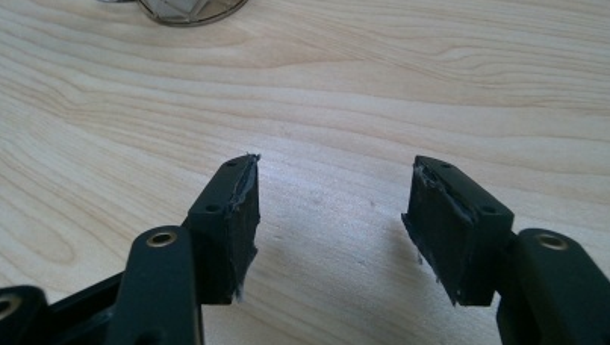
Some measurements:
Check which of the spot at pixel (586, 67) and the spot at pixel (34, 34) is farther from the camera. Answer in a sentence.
Between the spot at pixel (34, 34) and the spot at pixel (586, 67), the one that lies farther from the camera is the spot at pixel (34, 34).
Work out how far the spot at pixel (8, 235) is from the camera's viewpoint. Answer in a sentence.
The depth of the spot at pixel (8, 235) is 127 millimetres.
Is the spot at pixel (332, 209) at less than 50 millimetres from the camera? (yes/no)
No
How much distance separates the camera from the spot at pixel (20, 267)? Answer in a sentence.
In camera coordinates, the spot at pixel (20, 267) has a depth of 120 millimetres.
